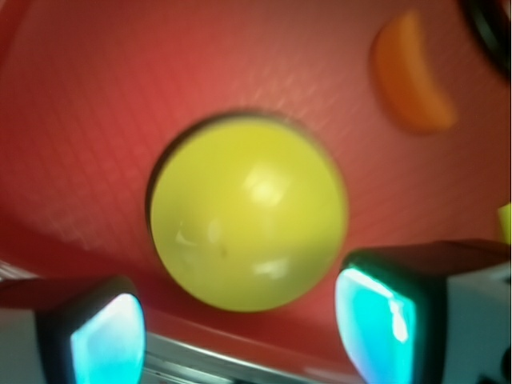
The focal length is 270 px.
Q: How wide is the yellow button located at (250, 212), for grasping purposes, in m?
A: approx. 0.071 metres
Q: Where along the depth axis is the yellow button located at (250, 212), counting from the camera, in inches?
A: approx. 3.5 inches
